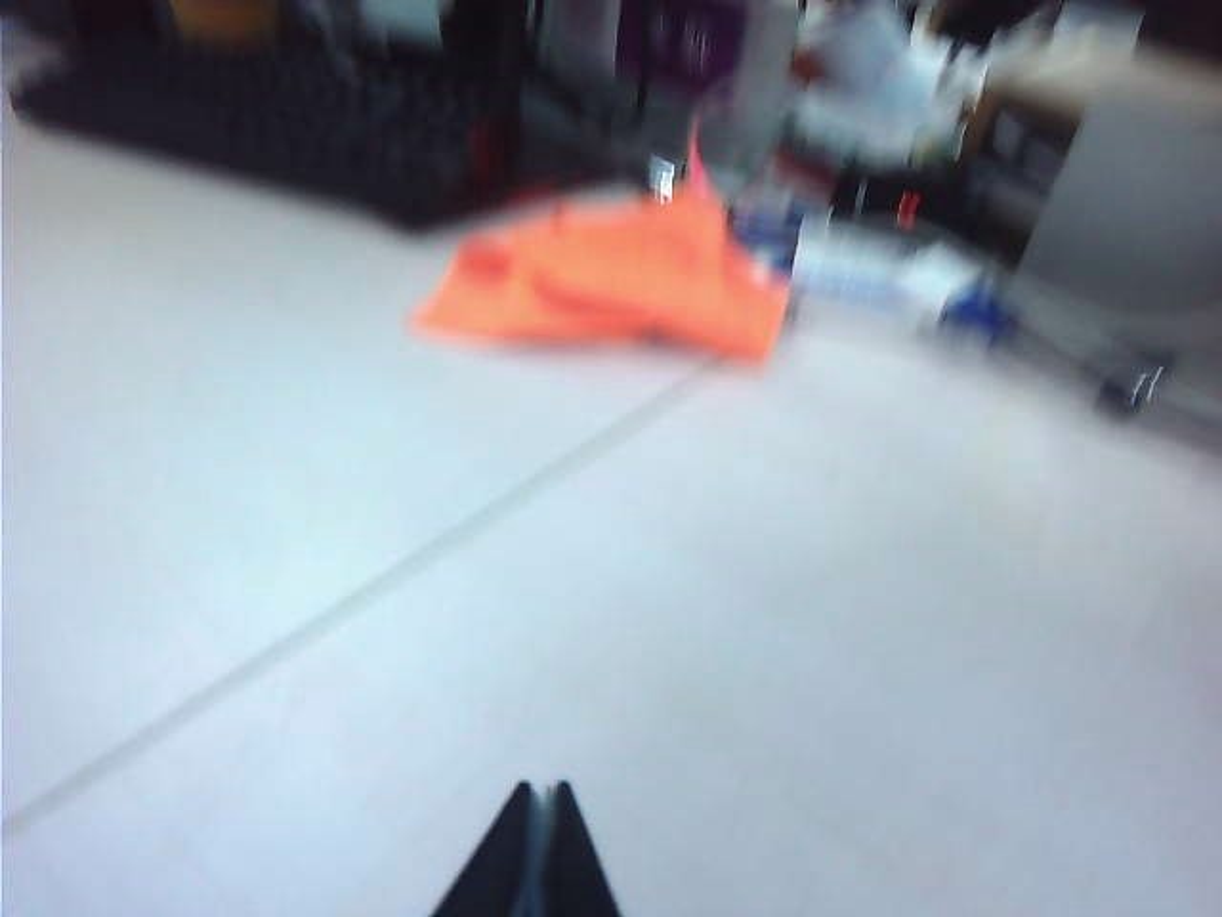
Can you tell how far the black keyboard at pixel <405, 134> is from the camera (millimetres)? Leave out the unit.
619

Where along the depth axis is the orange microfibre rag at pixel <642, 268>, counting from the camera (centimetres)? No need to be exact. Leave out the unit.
53

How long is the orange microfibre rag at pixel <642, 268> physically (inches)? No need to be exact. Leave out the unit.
8

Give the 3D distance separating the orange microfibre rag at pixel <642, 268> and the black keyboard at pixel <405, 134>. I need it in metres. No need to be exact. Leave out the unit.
0.22

